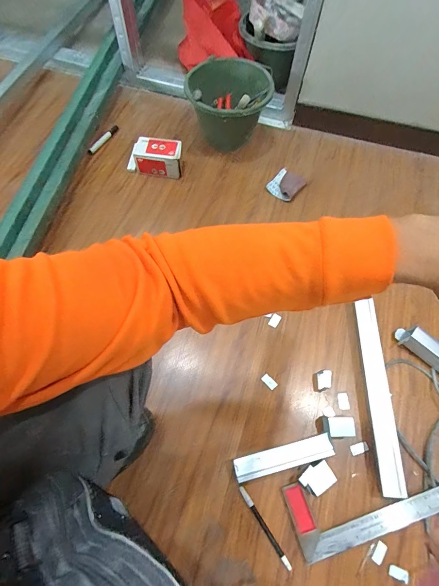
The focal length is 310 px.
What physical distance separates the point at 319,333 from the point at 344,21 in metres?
0.935

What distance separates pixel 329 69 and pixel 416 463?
3.580 feet

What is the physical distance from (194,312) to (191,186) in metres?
0.755

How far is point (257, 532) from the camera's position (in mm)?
567

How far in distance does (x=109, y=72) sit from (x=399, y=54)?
973 millimetres

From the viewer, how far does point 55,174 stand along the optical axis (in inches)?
33.21

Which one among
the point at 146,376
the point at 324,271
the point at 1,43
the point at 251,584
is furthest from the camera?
the point at 1,43

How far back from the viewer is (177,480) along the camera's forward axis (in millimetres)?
593

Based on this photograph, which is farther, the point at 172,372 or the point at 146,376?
the point at 172,372

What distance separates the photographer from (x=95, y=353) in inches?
8.57

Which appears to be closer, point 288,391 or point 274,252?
point 274,252

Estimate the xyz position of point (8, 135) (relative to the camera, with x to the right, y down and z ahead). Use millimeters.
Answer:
(-610, -455, 895)

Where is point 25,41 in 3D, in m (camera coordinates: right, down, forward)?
(-0.619, -0.799, 0.986)

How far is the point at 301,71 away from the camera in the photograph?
95.4 centimetres

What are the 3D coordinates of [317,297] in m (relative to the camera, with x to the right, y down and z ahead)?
(0.083, 0.004, 0.261)

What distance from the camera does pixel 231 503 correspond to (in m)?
0.581

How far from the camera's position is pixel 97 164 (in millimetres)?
958

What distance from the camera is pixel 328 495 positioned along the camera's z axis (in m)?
0.605

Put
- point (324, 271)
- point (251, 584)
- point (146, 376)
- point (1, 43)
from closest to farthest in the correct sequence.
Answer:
point (324, 271)
point (146, 376)
point (251, 584)
point (1, 43)

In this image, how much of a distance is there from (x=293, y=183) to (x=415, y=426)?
689 millimetres

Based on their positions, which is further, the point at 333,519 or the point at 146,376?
the point at 333,519

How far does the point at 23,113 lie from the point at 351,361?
119.8 cm

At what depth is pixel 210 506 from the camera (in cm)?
57.7
